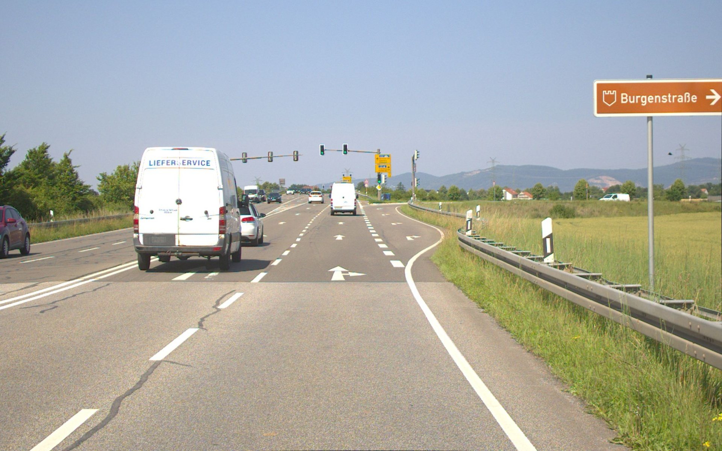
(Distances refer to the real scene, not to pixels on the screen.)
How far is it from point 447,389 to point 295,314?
7142 mm

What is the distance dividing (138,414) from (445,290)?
13.3 m

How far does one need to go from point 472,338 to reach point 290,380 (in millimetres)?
4022

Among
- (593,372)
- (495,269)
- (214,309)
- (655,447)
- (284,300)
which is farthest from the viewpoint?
(495,269)

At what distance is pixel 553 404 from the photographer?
9.96 m

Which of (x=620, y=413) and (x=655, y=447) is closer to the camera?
(x=655, y=447)

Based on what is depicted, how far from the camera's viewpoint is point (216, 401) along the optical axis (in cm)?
997

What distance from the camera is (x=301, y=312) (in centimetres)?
1781

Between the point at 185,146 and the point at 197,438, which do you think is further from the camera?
the point at 185,146

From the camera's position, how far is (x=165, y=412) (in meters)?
9.46

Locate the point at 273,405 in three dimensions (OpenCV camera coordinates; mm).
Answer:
(-647, 1399, 9812)

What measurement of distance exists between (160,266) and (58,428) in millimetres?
20400

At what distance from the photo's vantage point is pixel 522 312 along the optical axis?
17.7 m

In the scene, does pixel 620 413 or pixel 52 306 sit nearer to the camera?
pixel 620 413

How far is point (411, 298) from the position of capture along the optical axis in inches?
799

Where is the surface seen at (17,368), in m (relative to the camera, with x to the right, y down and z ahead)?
(-3.12, 1.34, 11.76)

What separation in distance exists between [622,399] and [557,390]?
1.00m

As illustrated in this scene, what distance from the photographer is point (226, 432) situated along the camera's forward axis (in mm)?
8686

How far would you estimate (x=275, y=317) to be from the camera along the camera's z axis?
17160 millimetres

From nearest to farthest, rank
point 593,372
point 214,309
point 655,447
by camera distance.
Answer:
point 655,447 → point 593,372 → point 214,309

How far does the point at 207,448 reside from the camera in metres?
8.13

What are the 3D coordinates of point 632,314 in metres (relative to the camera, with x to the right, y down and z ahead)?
(2.26, 0.76, 10.65)

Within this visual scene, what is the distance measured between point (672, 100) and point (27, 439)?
8510mm
